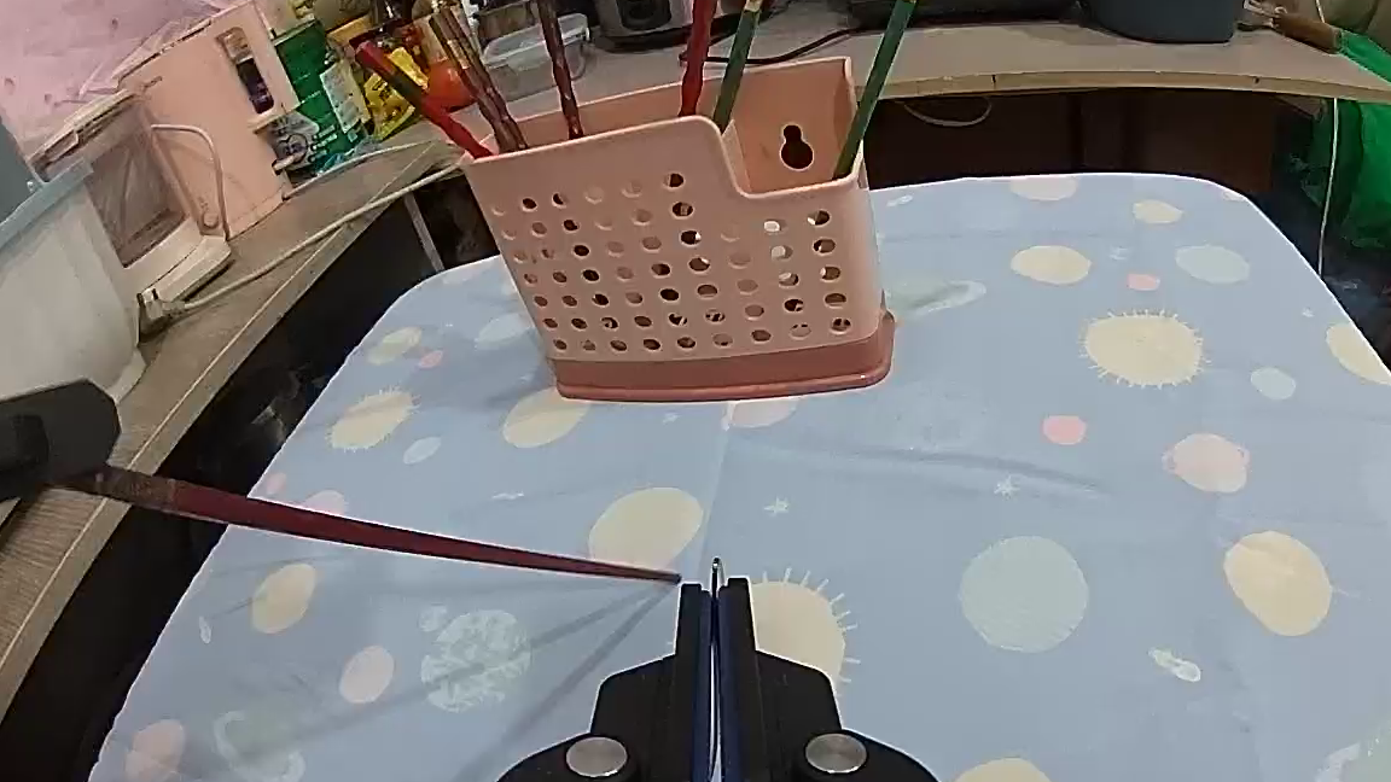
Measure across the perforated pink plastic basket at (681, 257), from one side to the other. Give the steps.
Real size ≈ 15.9 cm
Opposite edges: (652, 89), (704, 399)
Size in the image = √((704 - 652)² + (399 - 89)²) = 314 px
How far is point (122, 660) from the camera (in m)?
0.584
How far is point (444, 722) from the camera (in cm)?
26.8
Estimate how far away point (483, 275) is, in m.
0.575
